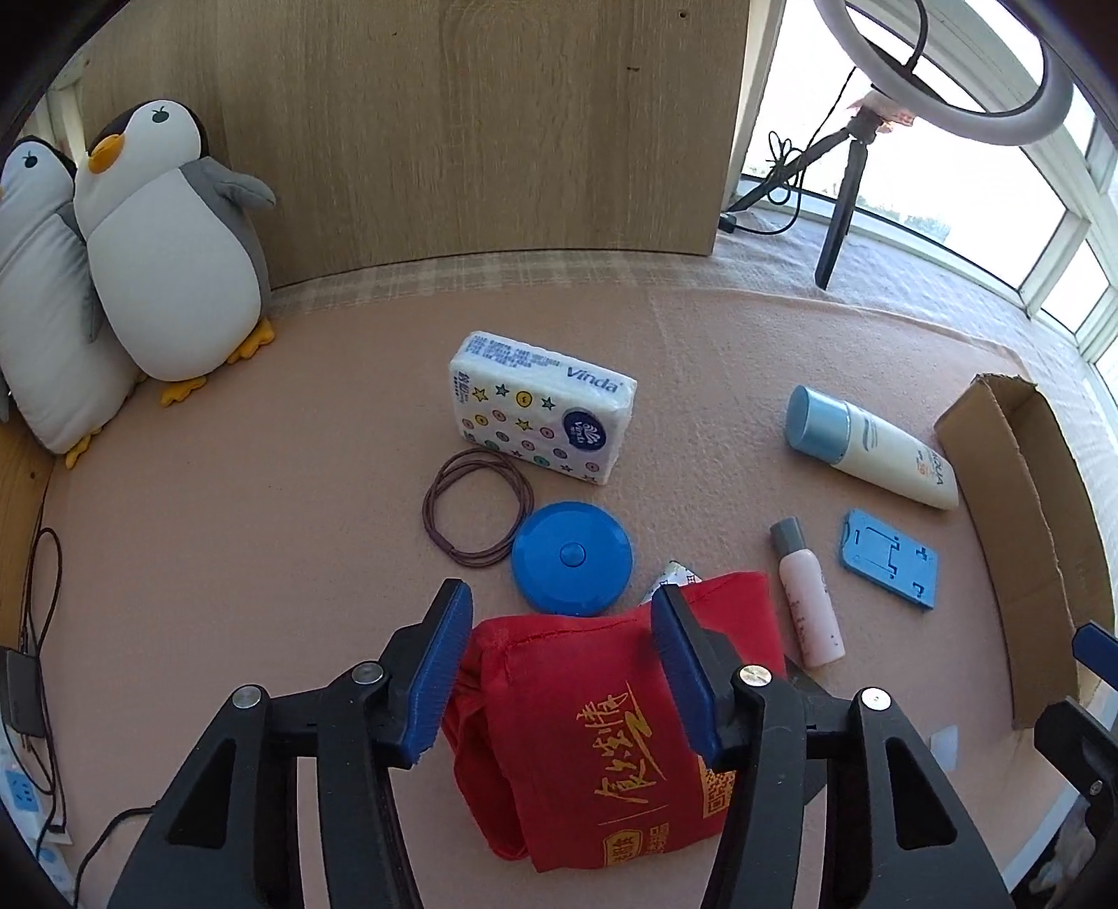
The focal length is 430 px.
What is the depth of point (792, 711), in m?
0.063
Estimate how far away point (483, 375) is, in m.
0.164
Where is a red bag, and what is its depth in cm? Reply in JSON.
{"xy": [576, 765], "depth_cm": 10.0}
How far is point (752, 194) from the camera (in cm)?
33.9
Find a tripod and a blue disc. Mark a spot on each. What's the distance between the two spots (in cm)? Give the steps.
Tripod: at (844, 210), depth: about 26.8 cm
Blue disc: at (572, 556), depth: about 17.0 cm
Gap in the image plane: about 36.8 cm
Depth gap = 26.8 - 17.0 = 9.8 cm
Total distance = sqrt(gap in the image plane^2 + depth gap^2) = sqrt(36.8^2 + 9.8^2) = 38.1 cm
